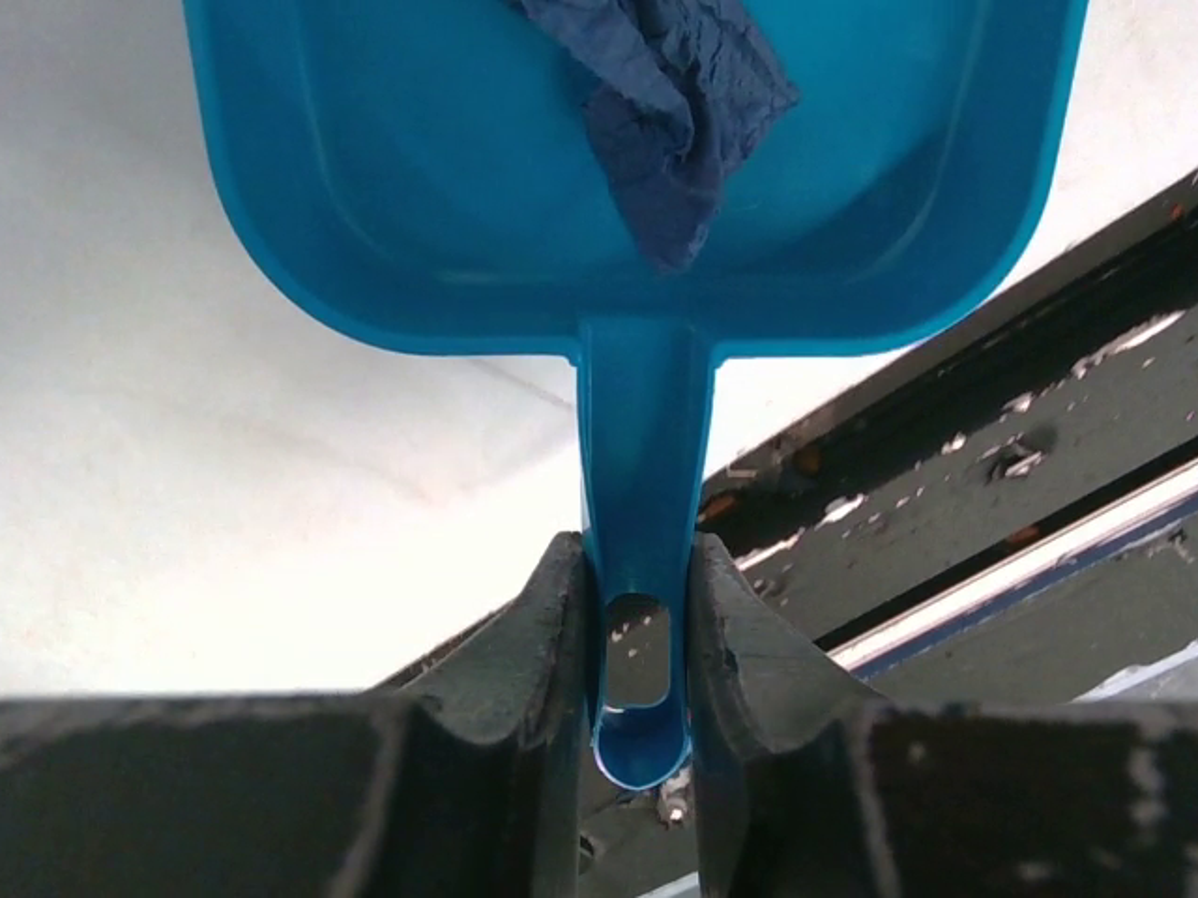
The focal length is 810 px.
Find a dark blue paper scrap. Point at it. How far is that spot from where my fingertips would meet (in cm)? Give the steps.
Where the fingertips would meet: pixel (649, 548), depth ~ 14.9 cm
Dark blue paper scrap: pixel (671, 94), depth ~ 10.9 cm
Ahead = object depth - fingertip depth = 10.9 - 14.9 = -4.0 cm
Right of the fingertips ~ 0.3 cm
Down from the fingertips ~ -6.6 cm
Total distance = sqrt(ahead**2 + right**2 + down**2) = sqrt((-4.0)**2 + 0.3**2 + (-6.6)**2) = 7.7 cm
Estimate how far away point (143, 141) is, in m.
0.136
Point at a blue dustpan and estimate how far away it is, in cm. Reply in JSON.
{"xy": [420, 204], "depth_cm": 12.7}
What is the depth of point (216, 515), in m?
0.183
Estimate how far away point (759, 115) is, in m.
0.118
